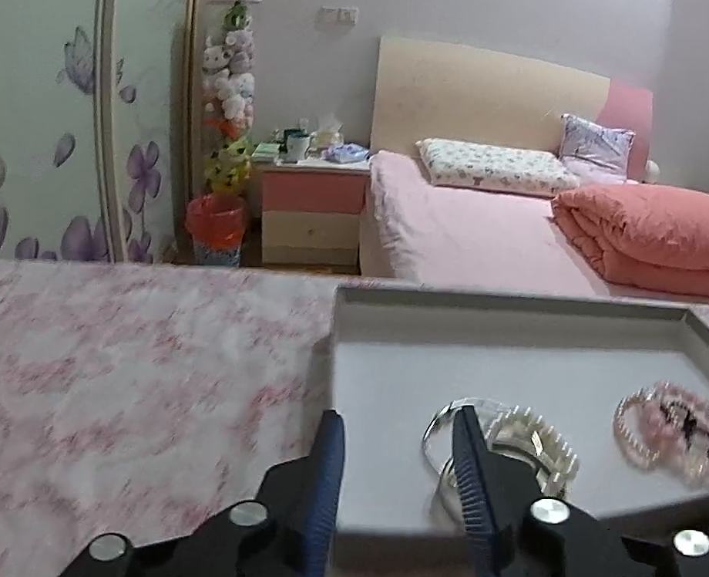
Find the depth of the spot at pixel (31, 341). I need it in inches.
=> The spot at pixel (31, 341) sits about 12.1 in away.
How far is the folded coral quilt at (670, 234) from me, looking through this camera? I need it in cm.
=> Its depth is about 110.2 cm.
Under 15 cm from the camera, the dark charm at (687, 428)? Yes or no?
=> No
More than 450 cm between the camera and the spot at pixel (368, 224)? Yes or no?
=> No
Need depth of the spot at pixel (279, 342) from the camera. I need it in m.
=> Estimated at 0.339 m.
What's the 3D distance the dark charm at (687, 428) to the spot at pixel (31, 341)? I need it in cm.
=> ~48.9 cm
